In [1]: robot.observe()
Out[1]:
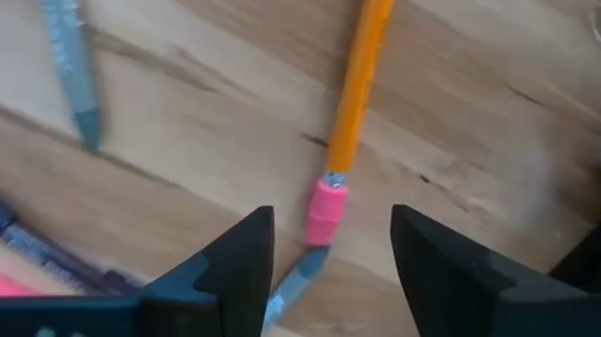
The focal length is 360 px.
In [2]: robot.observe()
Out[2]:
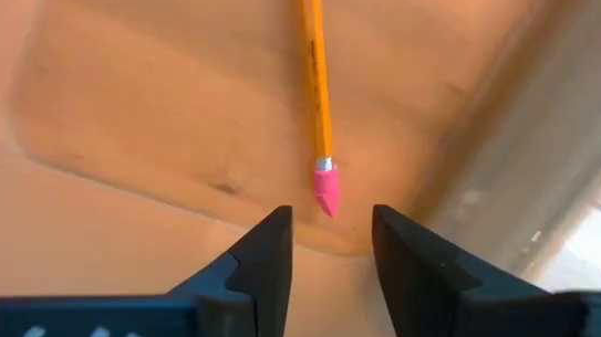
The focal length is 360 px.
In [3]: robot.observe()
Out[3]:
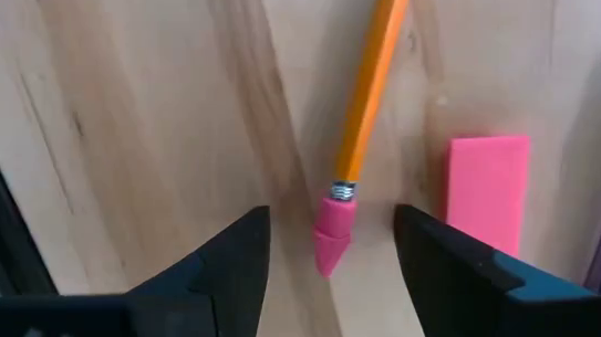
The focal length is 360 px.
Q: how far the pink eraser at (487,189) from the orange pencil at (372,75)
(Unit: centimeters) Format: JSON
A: {"estimate_cm": 4.5}
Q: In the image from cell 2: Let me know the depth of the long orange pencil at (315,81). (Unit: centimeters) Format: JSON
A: {"estimate_cm": 14.6}
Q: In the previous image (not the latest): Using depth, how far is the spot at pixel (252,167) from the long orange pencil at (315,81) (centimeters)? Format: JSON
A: {"estimate_cm": 4.7}
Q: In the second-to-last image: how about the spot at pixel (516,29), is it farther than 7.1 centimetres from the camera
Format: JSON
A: {"estimate": true}
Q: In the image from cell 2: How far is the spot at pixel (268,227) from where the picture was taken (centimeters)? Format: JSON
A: {"estimate_cm": 8.8}
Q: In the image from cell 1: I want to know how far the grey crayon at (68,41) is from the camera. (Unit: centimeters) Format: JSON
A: {"estimate_cm": 10.4}
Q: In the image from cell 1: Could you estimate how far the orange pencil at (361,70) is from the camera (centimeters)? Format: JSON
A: {"estimate_cm": 10.4}
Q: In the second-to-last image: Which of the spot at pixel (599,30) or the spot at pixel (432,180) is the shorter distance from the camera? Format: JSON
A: {"estimate": "spot at pixel (599,30)"}
